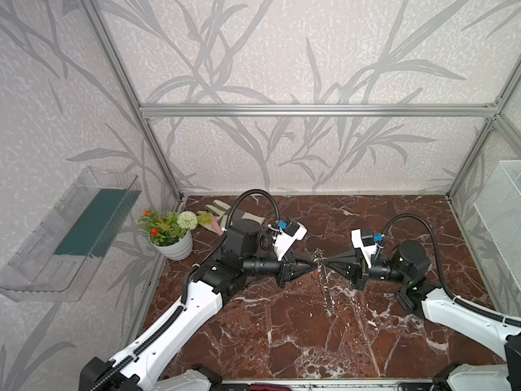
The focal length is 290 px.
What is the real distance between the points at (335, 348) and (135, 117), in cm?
98.0
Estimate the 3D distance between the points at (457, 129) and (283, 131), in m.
0.640
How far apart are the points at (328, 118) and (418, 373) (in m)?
0.854
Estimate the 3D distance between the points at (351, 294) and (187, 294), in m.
0.581
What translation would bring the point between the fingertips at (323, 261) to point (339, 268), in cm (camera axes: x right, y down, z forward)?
3.8, 1.7, 0.4
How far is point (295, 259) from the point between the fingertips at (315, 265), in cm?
6.9
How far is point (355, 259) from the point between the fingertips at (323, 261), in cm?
7.8
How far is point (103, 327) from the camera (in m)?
0.825
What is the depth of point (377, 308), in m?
0.919
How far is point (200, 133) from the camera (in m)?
1.059
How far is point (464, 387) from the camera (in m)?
0.608
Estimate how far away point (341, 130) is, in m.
1.062
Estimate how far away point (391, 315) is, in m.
0.904
